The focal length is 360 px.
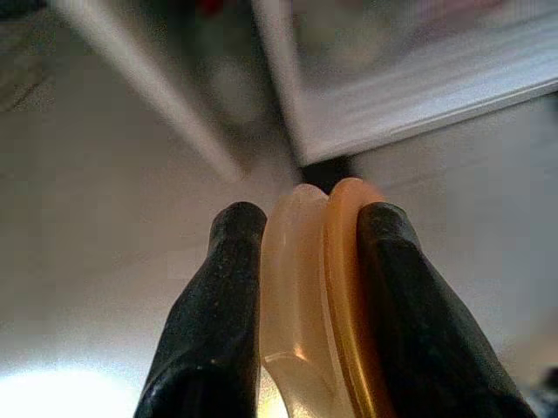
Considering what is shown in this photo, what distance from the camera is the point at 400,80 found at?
0.498 meters

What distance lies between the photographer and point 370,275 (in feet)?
0.236

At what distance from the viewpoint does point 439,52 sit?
468 mm

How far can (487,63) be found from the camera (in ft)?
1.643

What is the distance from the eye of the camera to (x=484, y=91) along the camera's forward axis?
0.538 m

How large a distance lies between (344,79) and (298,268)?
0.444m

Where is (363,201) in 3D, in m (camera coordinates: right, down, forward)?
(0.023, -0.002, 0.101)

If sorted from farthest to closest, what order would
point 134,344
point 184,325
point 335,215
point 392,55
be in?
1. point 134,344
2. point 392,55
3. point 335,215
4. point 184,325

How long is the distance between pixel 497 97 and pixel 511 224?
0.658 feet

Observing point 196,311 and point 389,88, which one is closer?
point 196,311

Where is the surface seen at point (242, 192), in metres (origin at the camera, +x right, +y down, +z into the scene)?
(-0.075, -0.029, 0.683)

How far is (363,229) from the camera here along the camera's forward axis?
0.084 metres

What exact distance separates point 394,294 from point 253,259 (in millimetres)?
28

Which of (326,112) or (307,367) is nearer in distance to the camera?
(307,367)

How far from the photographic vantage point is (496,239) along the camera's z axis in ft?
1.849

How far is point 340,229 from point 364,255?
0.010 metres

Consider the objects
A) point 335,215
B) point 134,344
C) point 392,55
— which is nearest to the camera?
point 335,215

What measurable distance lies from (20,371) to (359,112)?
0.811 m

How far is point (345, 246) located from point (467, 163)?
0.598m

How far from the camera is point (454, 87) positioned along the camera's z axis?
532 mm

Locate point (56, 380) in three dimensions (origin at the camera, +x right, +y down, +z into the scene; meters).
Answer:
(-0.435, 0.334, 0.680)

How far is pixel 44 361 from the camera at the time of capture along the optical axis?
0.697 meters

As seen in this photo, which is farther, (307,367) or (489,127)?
(489,127)
